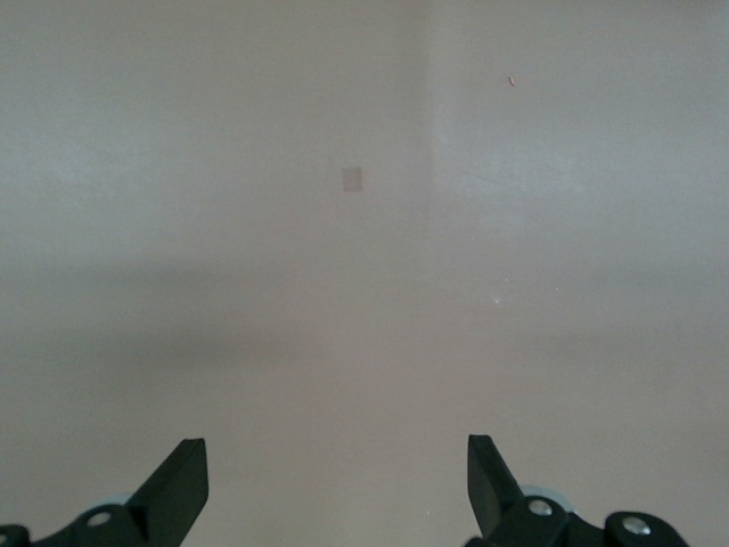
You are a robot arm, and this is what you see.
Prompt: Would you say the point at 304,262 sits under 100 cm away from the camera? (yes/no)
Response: Yes.

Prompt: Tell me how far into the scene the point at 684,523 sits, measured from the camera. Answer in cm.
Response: 64.9 cm.

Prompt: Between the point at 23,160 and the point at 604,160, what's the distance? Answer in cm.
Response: 71.7 cm.

